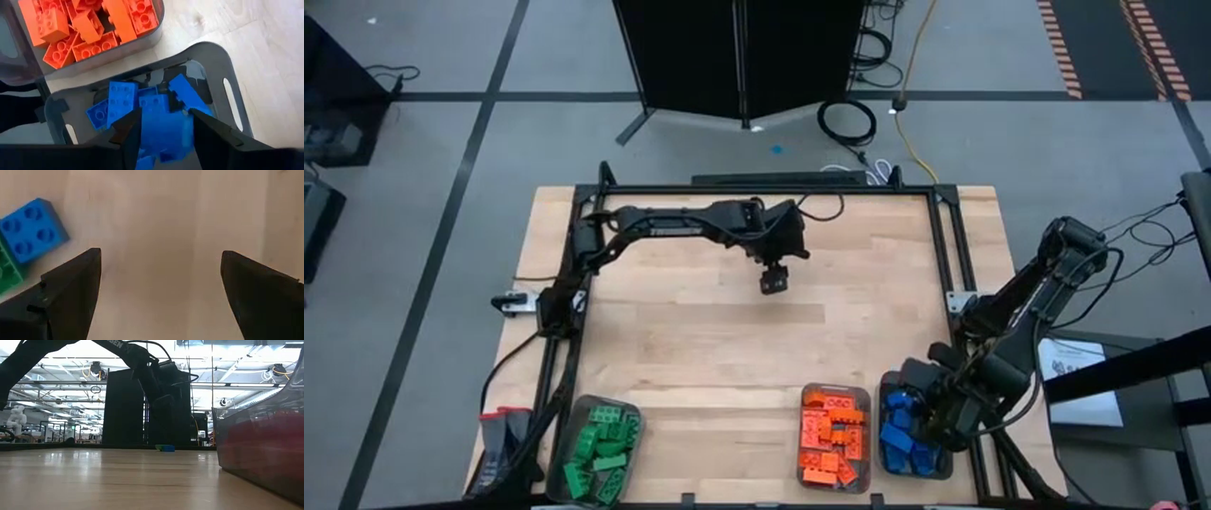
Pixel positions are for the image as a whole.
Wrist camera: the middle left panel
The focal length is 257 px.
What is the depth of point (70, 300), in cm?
6.9
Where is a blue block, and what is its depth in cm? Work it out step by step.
Pixel: (33, 230)
Endpoints: (20, 207), (45, 252)
Apparent size = √((45 − 20)² + (252 − 207)²) = 51 px
True size ≈ 3.2 cm
Distance from the camera = focal length × true size ÷ apparent size = 257 × 3.2 ÷ 51 = 16.1 cm
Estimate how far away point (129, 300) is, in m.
0.17
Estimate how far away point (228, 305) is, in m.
0.17
